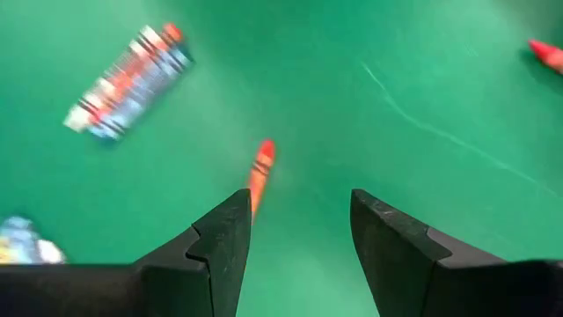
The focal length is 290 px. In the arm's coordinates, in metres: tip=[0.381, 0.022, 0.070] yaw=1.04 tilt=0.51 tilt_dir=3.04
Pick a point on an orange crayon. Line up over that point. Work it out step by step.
Orange crayon: pixel (259, 172)
Spot straight below the gripper: (323, 197)
Offset right in the image: about -0.040 m
Offset up in the image: about 0.016 m
Image right, in the arm's axes = (cos(yaw), sin(yaw)) = (cos(1.04), sin(1.04)) = (0.506, 0.862)
Image up, in the arm's axes = (-sin(yaw), cos(yaw)) = (-0.862, 0.506)
Move = offset right * image right + offset up * image up = -0.040 * (0.506, 0.862) + 0.016 * (-0.862, 0.506) = (-0.034, -0.026) m
Goal = tip + move = (0.381, 0.022) + (-0.034, -0.026) = (0.347, -0.004) m
Distance to move = sqrt((-0.034)^2 + (-0.026)^2) = 0.043 m
Already lined up (within 0.02 m)? 0.043 >= 0.02, so no
